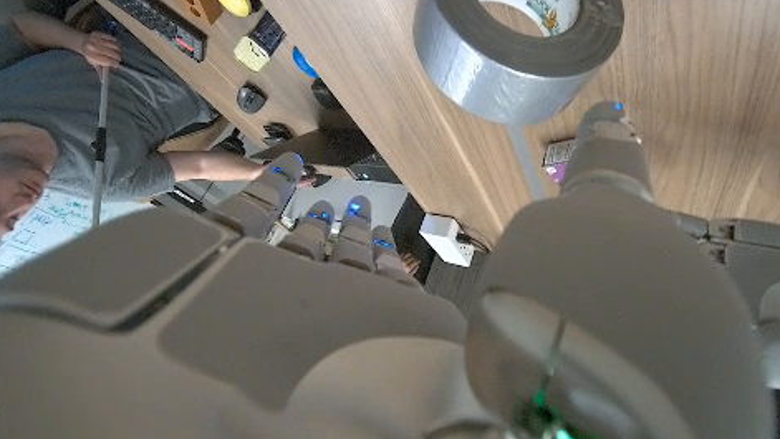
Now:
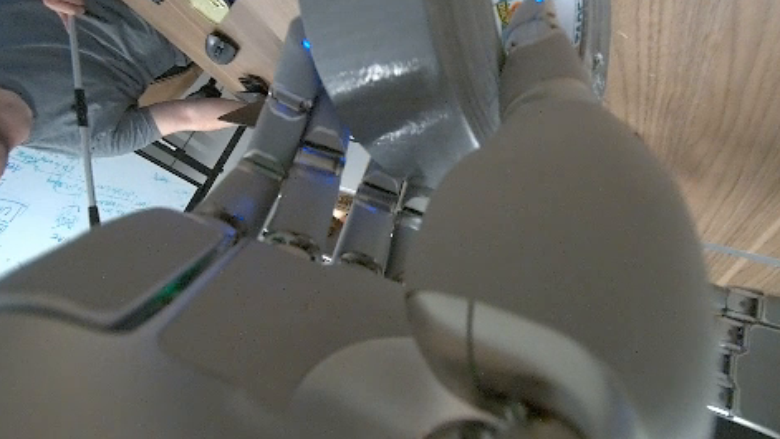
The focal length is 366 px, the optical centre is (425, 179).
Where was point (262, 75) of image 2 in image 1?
[286, 122]
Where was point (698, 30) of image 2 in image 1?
[647, 34]
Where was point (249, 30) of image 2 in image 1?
[279, 82]
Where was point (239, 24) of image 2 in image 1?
[271, 76]
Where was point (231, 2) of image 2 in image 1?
[271, 52]
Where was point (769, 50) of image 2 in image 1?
[698, 44]
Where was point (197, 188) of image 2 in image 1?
hidden
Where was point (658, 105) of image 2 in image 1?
[629, 99]
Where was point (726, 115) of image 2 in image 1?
[681, 101]
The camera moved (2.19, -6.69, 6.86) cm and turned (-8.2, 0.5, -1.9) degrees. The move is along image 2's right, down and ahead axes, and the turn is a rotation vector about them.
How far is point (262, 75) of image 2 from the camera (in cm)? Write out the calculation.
Same point in image 1: (286, 122)
Lens distortion: small, but non-square pixels can throw off triangulation
Depth by eye: about 96.7 cm
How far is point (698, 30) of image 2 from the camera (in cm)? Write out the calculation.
Same point in image 1: (647, 34)
Lens distortion: small, but non-square pixels can throw off triangulation
Depth by eye: about 23.0 cm
